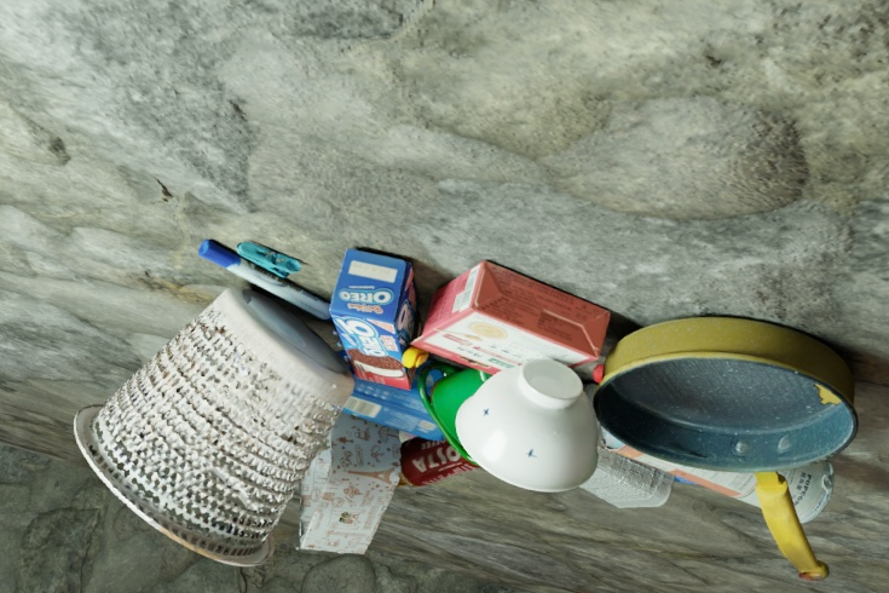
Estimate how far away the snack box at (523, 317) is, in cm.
89.1
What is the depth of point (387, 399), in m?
1.110
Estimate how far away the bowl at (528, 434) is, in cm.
86.4
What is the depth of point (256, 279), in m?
0.987
